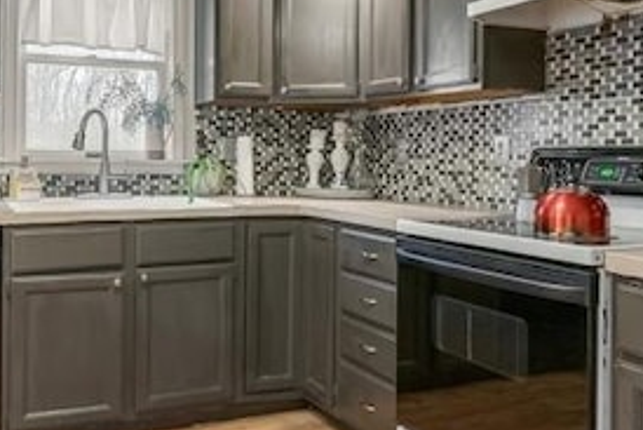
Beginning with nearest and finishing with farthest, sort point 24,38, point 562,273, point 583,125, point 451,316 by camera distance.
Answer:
point 562,273
point 451,316
point 583,125
point 24,38

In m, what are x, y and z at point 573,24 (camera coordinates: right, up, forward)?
(0.90, 0.69, 2.65)

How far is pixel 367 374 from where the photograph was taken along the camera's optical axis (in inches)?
106

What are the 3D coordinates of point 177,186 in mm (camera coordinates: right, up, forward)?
(-726, 144, 3480)

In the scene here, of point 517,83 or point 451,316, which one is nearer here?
point 451,316

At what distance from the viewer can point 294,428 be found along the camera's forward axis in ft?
9.76

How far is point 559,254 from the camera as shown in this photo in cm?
181

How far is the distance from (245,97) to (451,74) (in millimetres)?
1014

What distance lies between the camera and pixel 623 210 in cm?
247

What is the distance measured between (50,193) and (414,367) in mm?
1823

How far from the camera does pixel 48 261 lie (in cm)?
256

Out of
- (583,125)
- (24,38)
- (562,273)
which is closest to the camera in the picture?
(562,273)

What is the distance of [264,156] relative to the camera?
366 cm

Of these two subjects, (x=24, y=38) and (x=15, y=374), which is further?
(x=24, y=38)

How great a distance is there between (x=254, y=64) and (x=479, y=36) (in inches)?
44.2

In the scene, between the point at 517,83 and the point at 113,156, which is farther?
the point at 113,156

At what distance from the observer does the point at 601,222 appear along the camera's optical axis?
198cm

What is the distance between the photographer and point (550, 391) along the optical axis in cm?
186

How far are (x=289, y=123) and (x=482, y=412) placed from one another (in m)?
2.03

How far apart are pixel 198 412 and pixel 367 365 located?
29.7 inches

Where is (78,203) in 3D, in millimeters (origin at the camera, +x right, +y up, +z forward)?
(-1019, 51, 2883)

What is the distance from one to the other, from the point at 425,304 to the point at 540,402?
1.61ft

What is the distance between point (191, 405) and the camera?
2892 millimetres
